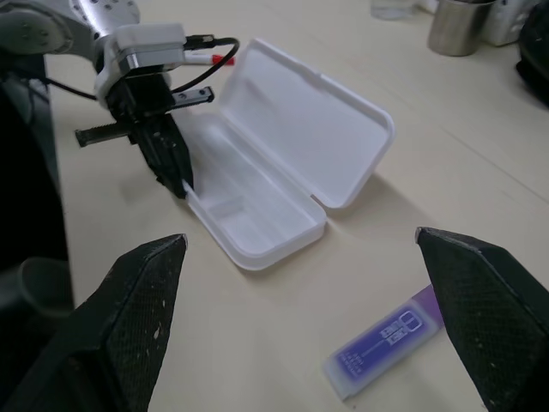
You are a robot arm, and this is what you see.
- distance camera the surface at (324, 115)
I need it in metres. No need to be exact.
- It's about 0.30 m away.
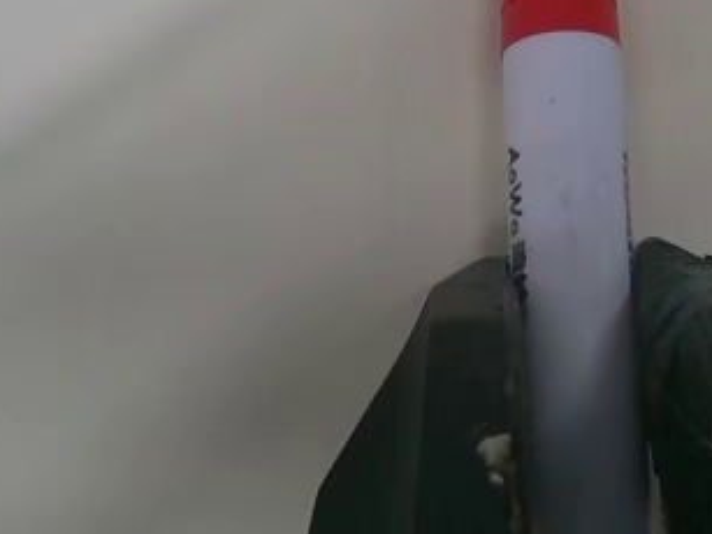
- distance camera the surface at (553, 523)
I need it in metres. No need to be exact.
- It's about 0.09 m away.
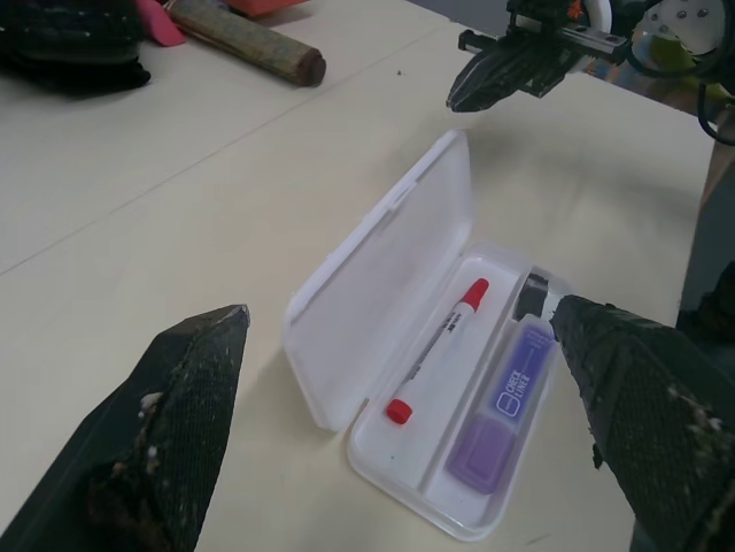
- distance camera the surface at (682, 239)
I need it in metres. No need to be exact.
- It's about 0.41 m away.
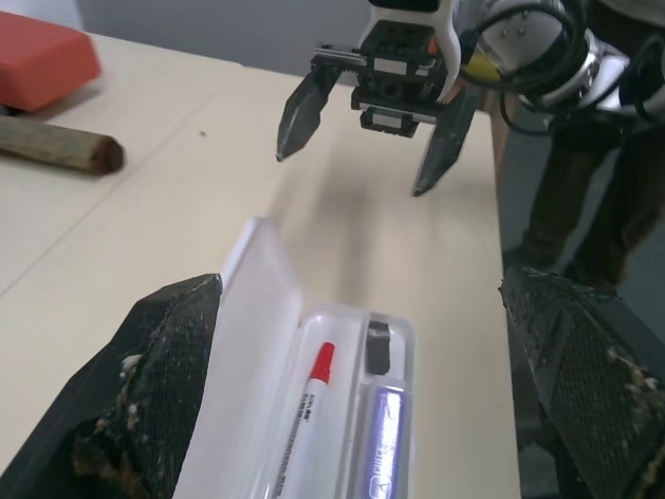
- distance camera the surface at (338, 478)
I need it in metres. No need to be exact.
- It's about 0.24 m away.
